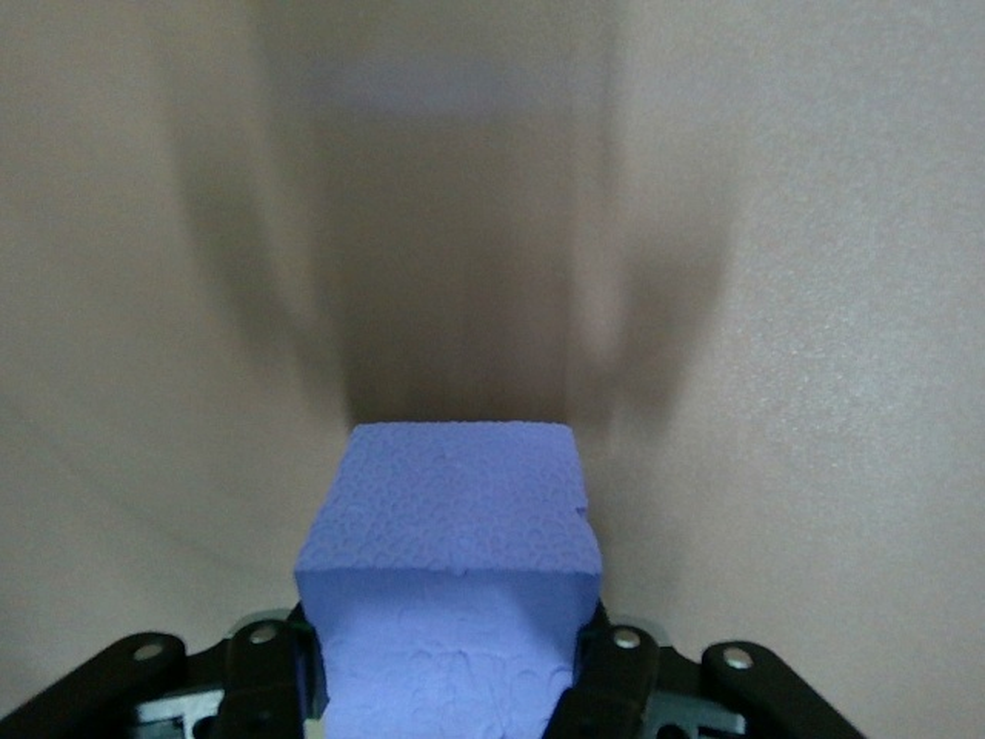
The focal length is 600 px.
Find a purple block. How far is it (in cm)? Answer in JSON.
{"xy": [450, 568], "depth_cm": 11.3}
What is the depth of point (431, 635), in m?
0.117
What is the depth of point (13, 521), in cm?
25.7
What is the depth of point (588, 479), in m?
0.178
